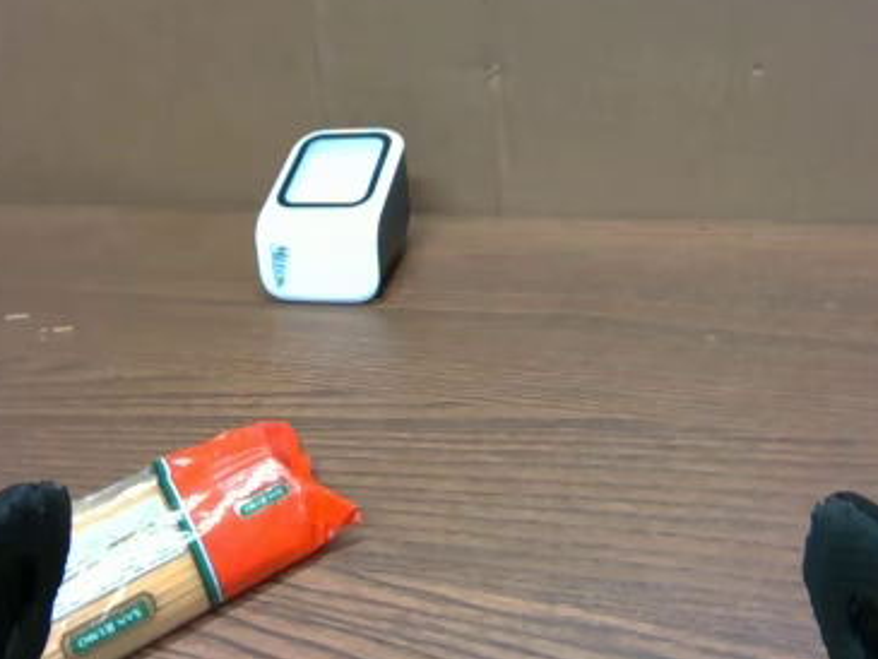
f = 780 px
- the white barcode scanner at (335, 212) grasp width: 11.0cm
